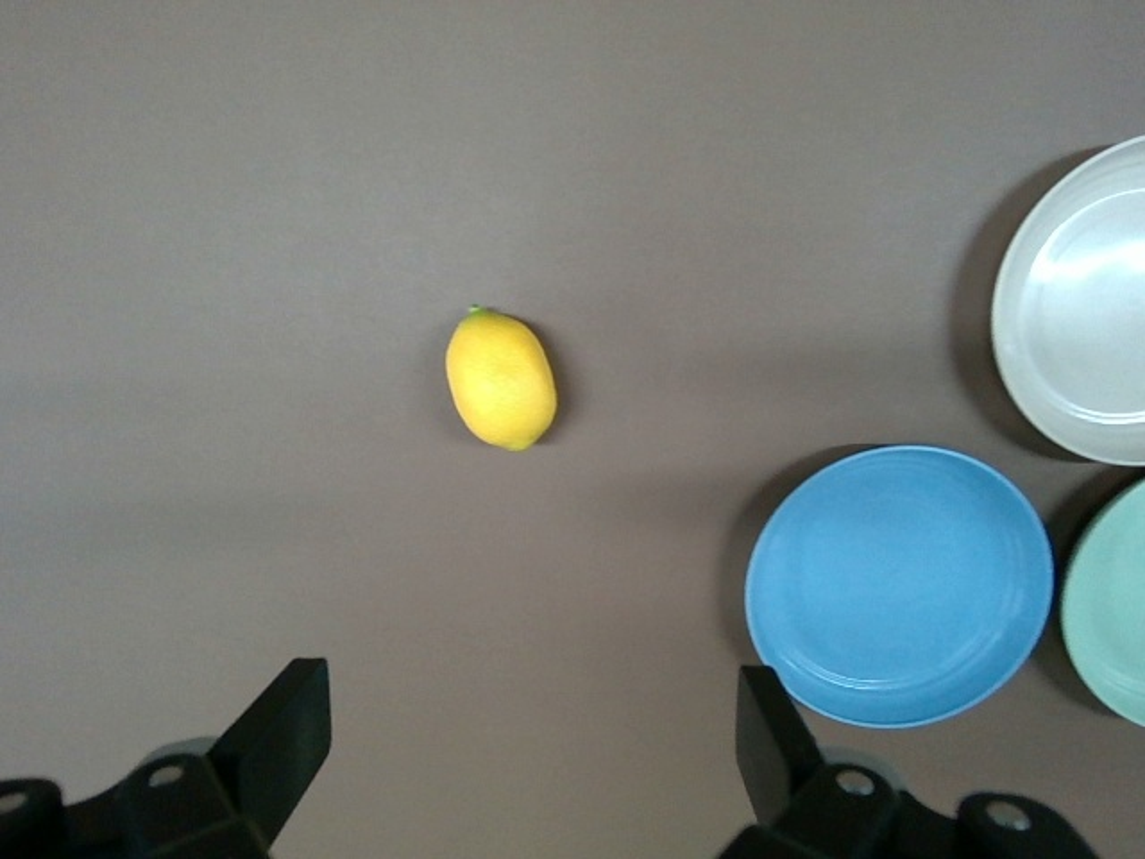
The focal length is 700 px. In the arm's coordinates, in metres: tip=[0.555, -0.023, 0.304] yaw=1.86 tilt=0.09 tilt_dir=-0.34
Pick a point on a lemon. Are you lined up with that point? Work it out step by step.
Lemon: pixel (498, 371)
Going straight down, the gripper lands at: (586, 457)
Offset right in the image ≈ -0.047 m
Offset up in the image ≈ 0.062 m
Image right, in the arm's axes = (cos(yaw), sin(yaw)) = (cos(1.86), sin(1.86)) = (-0.285, 0.958)
Image up, in the arm's axes = (-sin(yaw), cos(yaw)) = (-0.958, -0.285)
Move = offset right × image right + offset up × image up = -0.047 × (-0.285, 0.958) + 0.062 × (-0.958, -0.285) = (-0.046, -0.063) m
Target = tip + move = (0.555, -0.023) + (-0.046, -0.063) = (0.509, -0.086) m
Length of the move = √((-0.046)² + (-0.063)²) = 0.078 m
Lined up (within 0.02 m)? 0.078 ≥ 0.02, so no
